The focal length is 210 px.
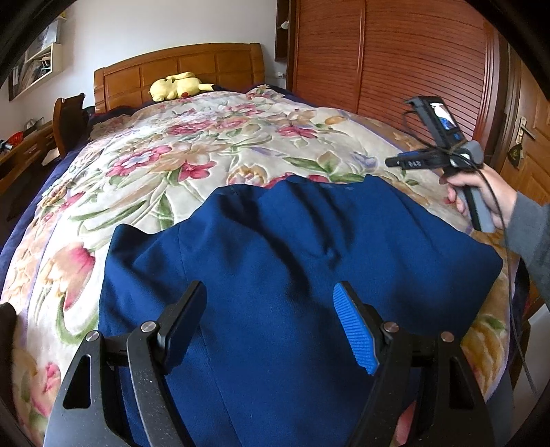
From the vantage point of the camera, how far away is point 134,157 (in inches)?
20.91

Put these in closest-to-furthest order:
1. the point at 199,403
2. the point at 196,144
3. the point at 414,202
the point at 199,403, the point at 414,202, the point at 196,144

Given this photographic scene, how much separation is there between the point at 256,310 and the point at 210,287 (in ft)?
0.176

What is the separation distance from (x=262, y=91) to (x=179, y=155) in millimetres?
1204

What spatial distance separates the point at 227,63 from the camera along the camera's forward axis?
131.9cm

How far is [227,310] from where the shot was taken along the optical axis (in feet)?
0.617

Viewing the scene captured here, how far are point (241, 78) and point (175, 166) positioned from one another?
149.9cm

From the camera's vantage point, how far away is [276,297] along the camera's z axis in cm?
20.0

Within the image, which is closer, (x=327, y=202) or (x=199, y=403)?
(x=199, y=403)

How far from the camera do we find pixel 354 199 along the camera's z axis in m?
0.319

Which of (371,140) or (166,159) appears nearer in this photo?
(166,159)

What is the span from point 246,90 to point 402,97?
1.227m

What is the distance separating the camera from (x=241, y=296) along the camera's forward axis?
20.0 cm

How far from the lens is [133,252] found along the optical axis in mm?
220

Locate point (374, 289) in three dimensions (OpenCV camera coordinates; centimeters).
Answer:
(11.6, 6.4, 20.9)

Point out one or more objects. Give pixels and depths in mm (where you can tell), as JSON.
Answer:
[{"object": "wooden headboard", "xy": [179, 69], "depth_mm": 1183}, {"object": "floral blanket", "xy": [172, 155], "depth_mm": 517}, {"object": "dark blue garment", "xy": [275, 261], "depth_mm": 233}, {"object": "yellow plush toy", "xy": [177, 86], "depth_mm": 1132}, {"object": "wooden wardrobe", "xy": [395, 58]}]

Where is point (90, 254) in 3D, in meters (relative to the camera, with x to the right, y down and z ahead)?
(-0.283, 0.036, 0.245)

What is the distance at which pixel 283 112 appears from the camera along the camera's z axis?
0.884 metres
